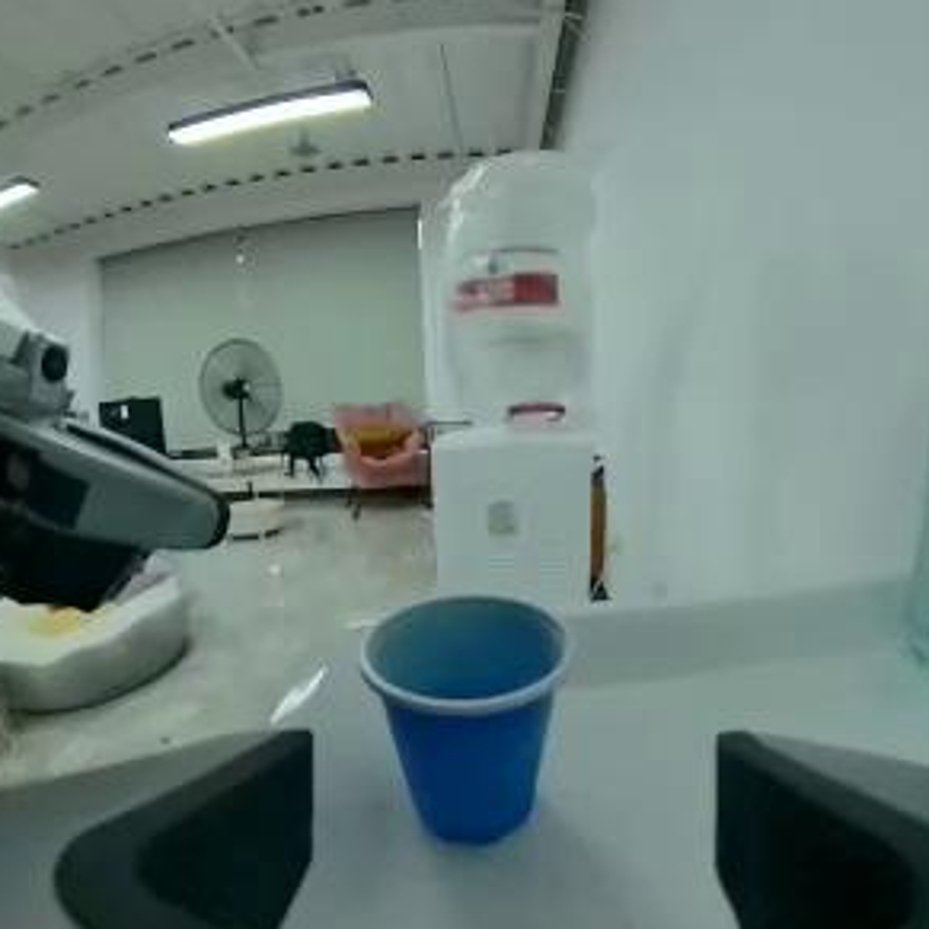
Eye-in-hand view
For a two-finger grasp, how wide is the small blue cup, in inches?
2.1 in
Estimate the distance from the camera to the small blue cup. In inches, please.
Its depth is about 5.3 in.
